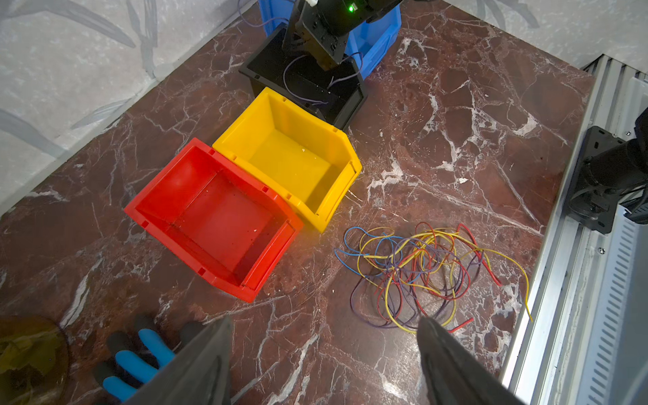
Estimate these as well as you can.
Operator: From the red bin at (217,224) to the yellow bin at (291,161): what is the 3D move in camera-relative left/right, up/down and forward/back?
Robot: 10.7 centimetres right; 9.6 centimetres up; 4.1 centimetres forward
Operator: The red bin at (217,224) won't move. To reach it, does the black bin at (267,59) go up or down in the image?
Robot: down
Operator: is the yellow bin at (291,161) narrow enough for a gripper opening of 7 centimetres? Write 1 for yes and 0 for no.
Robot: 0
